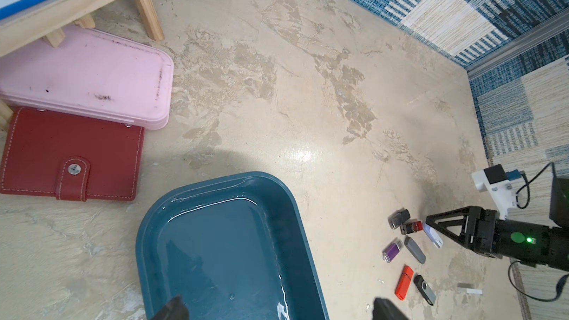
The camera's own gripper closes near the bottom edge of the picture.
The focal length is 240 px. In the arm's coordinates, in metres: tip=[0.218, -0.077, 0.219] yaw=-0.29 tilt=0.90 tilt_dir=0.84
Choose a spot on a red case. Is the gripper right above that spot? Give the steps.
Red case: at (69, 157)
Spot straight below the gripper: (198, 278)
Error right in the image ≈ -0.131 m
Error up in the image ≈ 0.105 m
Image right, in the arm's axes = (cos(yaw), sin(yaw)) = (cos(-0.29), sin(-0.29)) = (0.958, -0.286)
Image up, in the arm's axes = (-sin(yaw), cos(yaw)) = (0.286, 0.958)
Move = error right × image right + error up × image up = -0.131 × (0.958, -0.286) + 0.105 × (0.286, 0.958) = (-0.095, 0.138) m
Target = tip + move = (0.218, -0.077) + (-0.095, 0.138) = (0.123, 0.061) m
Length of the move = √((-0.095)² + 0.138²) = 0.168 m
Lined up (within 0.02 m)? 0.168 ≥ 0.02, so no
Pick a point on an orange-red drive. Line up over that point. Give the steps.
Orange-red drive: at (406, 276)
Spot straight below the gripper: (198, 278)
Error right in the image ≈ 0.354 m
Error up in the image ≈ -0.010 m
Image right, in the arm's axes = (cos(yaw), sin(yaw)) = (cos(-0.29), sin(-0.29)) = (0.958, -0.286)
Image up, in the arm's axes = (-sin(yaw), cos(yaw)) = (0.286, 0.958)
Move = error right × image right + error up × image up = 0.354 × (0.958, -0.286) + (-0.010) × (0.286, 0.958) = (0.336, -0.111) m
Target = tip + move = (0.218, -0.077) + (0.336, -0.111) = (0.554, -0.188) m
Length of the move = √(0.336² + (-0.111)²) = 0.354 m
Lined up before moving (within 0.02 m)? 0.354 ≥ 0.02, so no
